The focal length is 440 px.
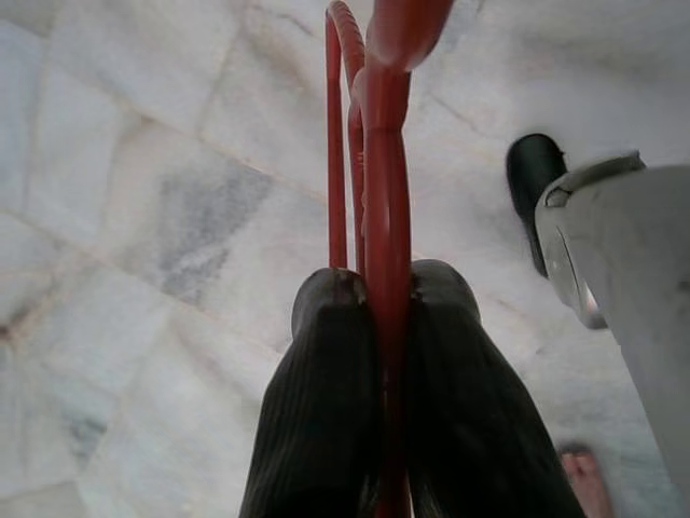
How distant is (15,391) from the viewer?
0.862 meters

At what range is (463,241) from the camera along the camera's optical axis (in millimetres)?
608

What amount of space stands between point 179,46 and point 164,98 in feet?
0.251

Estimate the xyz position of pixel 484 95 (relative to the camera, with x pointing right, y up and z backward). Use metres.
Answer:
(0.172, 0.207, -0.557)

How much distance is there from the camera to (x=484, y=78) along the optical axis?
0.553 metres

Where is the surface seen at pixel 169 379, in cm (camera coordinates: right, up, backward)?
(-32.5, -22.0, -77.5)

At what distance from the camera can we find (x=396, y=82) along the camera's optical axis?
0.067m

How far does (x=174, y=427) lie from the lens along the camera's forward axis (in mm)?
805

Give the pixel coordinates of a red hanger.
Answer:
(382, 128)

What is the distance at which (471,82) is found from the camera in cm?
55.7

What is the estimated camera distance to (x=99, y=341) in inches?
31.18

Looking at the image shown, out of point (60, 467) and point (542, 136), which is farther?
point (60, 467)

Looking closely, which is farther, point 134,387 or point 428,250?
point 134,387

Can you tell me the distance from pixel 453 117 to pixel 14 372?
3.094ft

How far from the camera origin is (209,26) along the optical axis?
1.982ft

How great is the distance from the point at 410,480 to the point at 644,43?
2.061 feet

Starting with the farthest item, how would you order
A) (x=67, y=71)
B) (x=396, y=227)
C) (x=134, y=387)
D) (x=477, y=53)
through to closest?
(x=134, y=387), (x=67, y=71), (x=477, y=53), (x=396, y=227)

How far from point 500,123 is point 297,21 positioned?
0.996 feet
